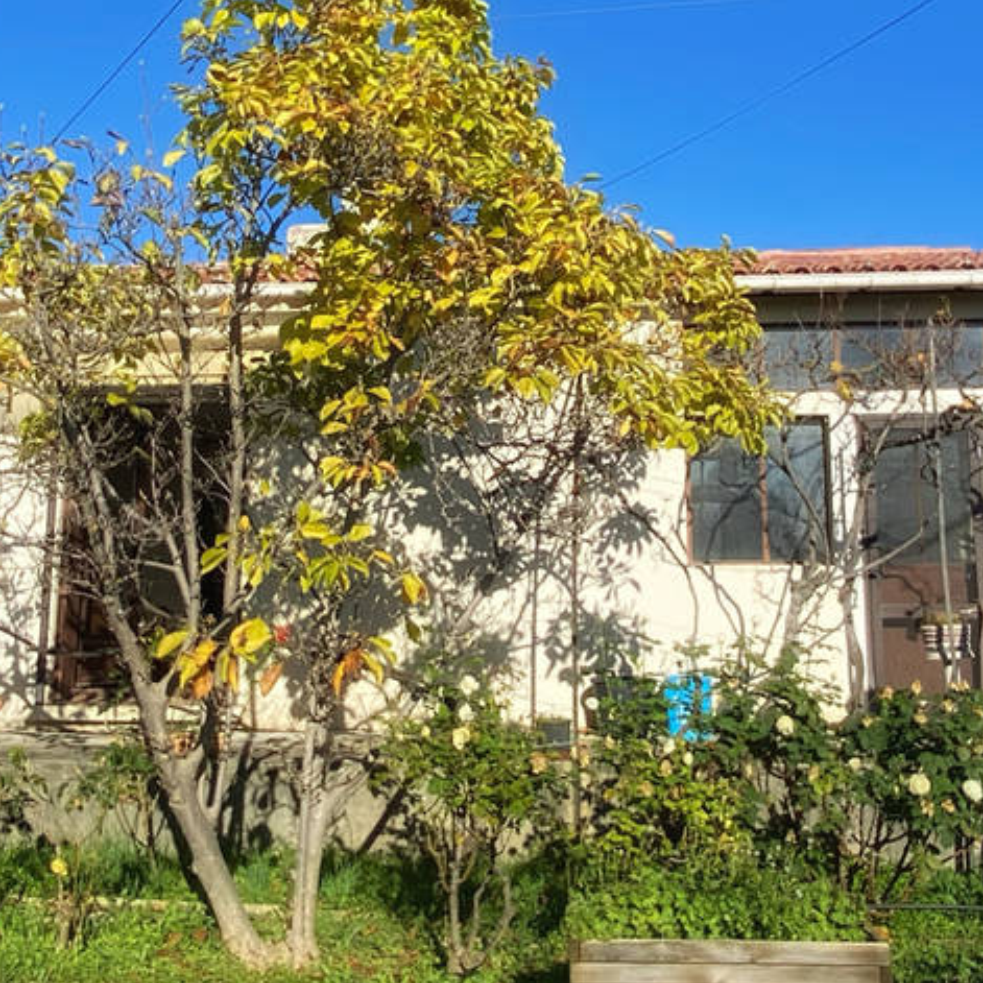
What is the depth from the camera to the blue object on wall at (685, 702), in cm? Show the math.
Edges: (688, 672), (688, 740)
Actual span across the line of sight ≈ 34.7 cm
Span in the image = 740 - 672 = 68 px
Focal length ≈ 1240 px
Distance = focal length × actual span / span in the image = 1240 × 34.7 / 68 = 632.8 cm
